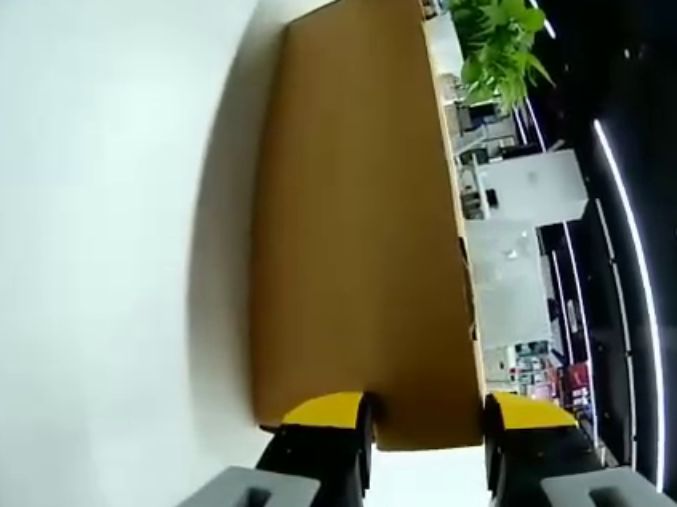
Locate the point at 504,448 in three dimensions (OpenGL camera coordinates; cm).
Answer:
(3.9, -5.1, -6.8)

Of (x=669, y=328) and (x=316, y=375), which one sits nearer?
(x=316, y=375)

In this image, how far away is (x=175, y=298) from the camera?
134 millimetres

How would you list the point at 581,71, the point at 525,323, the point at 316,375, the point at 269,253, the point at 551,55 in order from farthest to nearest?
1. the point at 551,55
2. the point at 581,71
3. the point at 525,323
4. the point at 269,253
5. the point at 316,375

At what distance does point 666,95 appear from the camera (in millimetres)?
1504

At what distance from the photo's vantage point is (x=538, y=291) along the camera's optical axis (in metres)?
0.990

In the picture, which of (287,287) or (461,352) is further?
(287,287)

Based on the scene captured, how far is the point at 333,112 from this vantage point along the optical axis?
0.164 metres

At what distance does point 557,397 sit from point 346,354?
3506 millimetres

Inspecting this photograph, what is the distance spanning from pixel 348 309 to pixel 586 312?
19.768 feet

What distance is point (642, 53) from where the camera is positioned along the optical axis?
161.7 cm

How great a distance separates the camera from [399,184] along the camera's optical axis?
0.437 feet

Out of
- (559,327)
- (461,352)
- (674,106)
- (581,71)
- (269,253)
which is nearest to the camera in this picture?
(461,352)

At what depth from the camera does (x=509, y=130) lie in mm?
4512

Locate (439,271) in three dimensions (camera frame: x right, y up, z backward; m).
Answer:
(0.036, -0.006, -0.116)

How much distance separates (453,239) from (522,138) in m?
5.451

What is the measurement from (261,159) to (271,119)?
0.095ft

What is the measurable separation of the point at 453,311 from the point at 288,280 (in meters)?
0.076

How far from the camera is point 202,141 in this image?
0.518 ft

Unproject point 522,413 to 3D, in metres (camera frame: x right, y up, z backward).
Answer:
(0.052, -0.050, -0.082)

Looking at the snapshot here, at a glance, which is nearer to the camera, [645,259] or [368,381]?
[368,381]

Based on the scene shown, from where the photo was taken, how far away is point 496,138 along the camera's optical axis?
4614mm

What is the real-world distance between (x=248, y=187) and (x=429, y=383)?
5.53 inches
